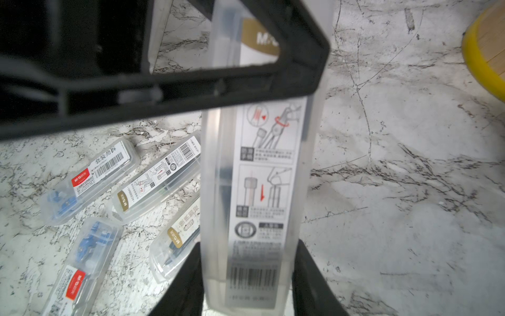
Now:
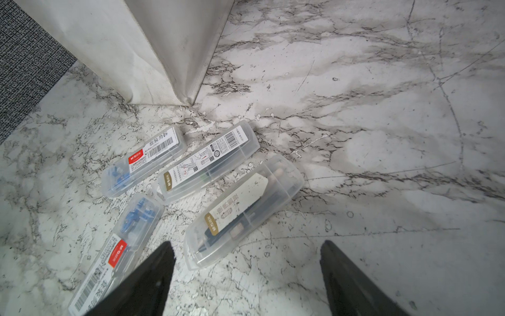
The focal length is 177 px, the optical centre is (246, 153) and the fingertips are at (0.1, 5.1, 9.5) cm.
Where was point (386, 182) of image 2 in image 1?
[320, 176]
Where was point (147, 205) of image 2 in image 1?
[102, 229]
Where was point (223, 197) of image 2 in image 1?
[184, 210]
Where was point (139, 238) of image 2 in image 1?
[99, 264]
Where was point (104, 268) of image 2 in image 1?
[62, 303]
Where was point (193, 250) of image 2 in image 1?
[160, 263]
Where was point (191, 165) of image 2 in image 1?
[147, 181]
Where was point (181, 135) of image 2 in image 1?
[132, 147]
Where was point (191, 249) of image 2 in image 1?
[157, 263]
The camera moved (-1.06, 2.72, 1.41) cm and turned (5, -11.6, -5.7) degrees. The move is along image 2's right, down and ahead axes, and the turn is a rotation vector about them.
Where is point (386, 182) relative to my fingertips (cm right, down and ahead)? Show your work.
In image 1: (320, 176)
Lens distortion: small
With the camera's turn undone = (320, 176) rotated by (-5, 11.6, 5.7) degrees = (365, 206)
Shift in y = 206 − 182 = 24 px
Pixels from centre = 206 − 153 = 53 px
Depth = (focal length × move down − pixels from centre × move ahead) ÷ shift = (177 × 2.72 − 53 × 1.41) ÷ 24 = (481.44 − 74.73) ÷ 24 = 406.71 ÷ 24 = 16.9 cm
Right of the camera ≈ 13.5 cm
Down from the camera ≈ 2.6 cm
Offset = (right, down, depth) − fingertips = (13.5, 2.6, 16.9) − (0.1, 5.1, 9.5) = (13.4, -2.5, 7.4) cm
Would closing now pinch that exact spot? no
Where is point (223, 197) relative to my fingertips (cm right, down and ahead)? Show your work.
In image 1: (184, 210)
Lens distortion: small
With the camera's turn undone = (184, 210) rotated by (-5, 11.6, 5.7) degrees = (215, 219)
Shift in y = 219 − 197 = 22 px
Pixels from centre = 219 − 153 = 66 px
Depth = (focal length × move down − pixels from centre × move ahead) ÷ shift = (177 × 2.72 − 66 × 1.41) ÷ 22 = (481.44 − 93.06) ÷ 22 = 388.38 ÷ 22 = 17.7 cm
Right of the camera ≈ -2.2 cm
Down from the camera ≈ 4.1 cm
Offset = (right, down, depth) − fingertips = (-2.2, 4.1, 17.7) − (0.1, 5.1, 9.5) = (-2.3, -1.0, 8.2) cm
Would closing now pinch that exact spot? no
